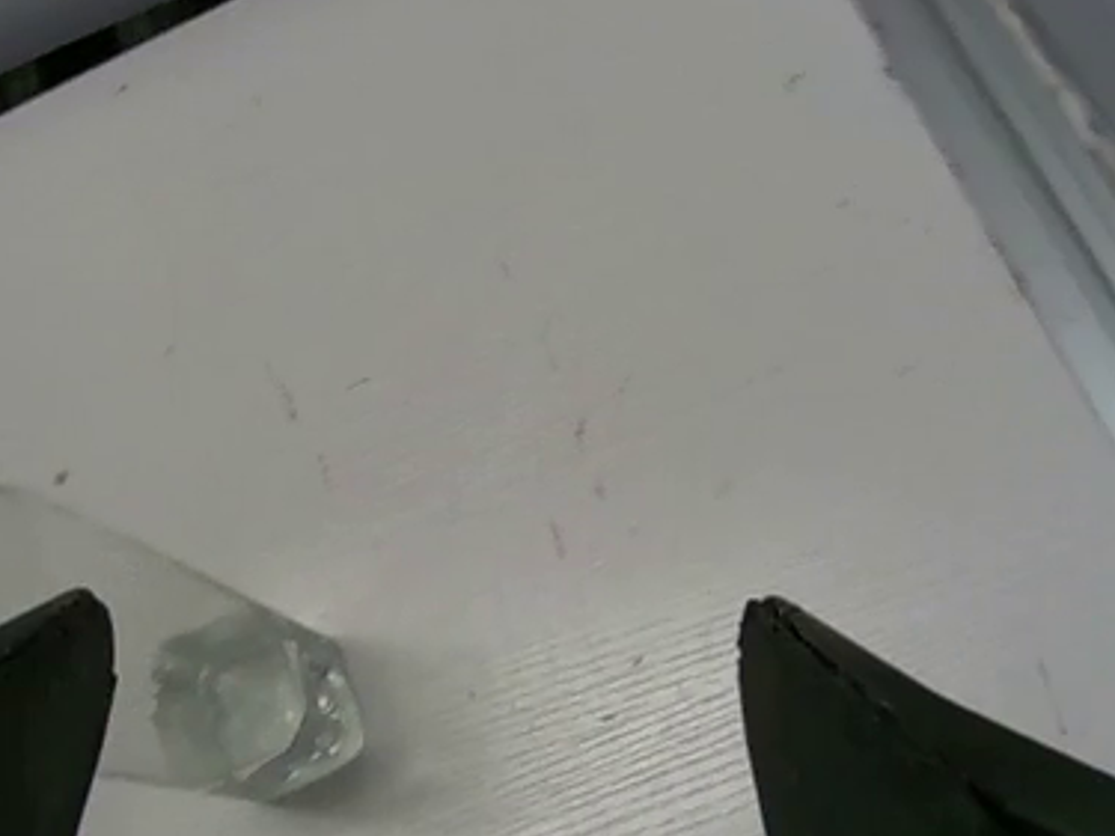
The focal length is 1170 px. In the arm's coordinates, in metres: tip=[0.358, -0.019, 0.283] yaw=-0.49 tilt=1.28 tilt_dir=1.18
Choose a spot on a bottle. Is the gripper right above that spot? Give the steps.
Bottle: at (239, 703)
Spot straight below the gripper: (709, 827)
Gap right in the picture ~ -0.130 m
Gap up in the picture ~ 0.031 m
Picture right, in the arm's axes = (cos(yaw), sin(yaw)) = (cos(-0.49), sin(-0.49)) = (0.882, -0.471)
Picture up, in the arm's axes = (-sin(yaw), cos(yaw)) = (0.471, 0.882)
Move = gap right * picture right + gap up * picture up = -0.130 * (0.882, -0.471) + 0.031 * (0.471, 0.882) = (-0.100, 0.089) m
New position = tip + move = (0.358, -0.019) + (-0.100, 0.089) = (0.258, 0.070) m
Distance to move = sqrt((-0.100)**2 + 0.089**2) = 0.134 m
Lined up (within 0.02 m)? 0.134 >= 0.02, so no
